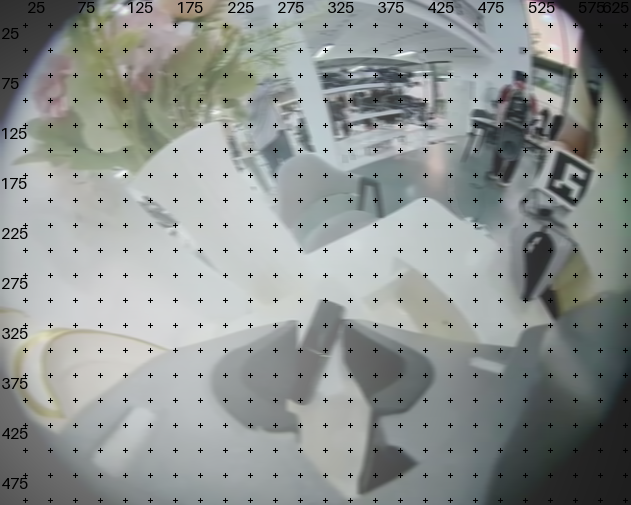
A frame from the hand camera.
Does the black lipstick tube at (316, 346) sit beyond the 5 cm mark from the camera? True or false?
true
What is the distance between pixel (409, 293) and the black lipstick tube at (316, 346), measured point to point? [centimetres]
11.5 cm
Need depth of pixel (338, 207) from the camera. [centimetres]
83.9 cm
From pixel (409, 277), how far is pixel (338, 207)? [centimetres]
75.0 cm
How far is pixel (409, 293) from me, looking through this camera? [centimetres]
14.3 cm
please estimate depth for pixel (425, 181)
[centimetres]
164.8 cm
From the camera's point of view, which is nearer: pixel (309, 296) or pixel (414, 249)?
pixel (309, 296)
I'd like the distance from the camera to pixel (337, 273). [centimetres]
23.6 cm
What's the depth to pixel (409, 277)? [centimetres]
13.7 cm
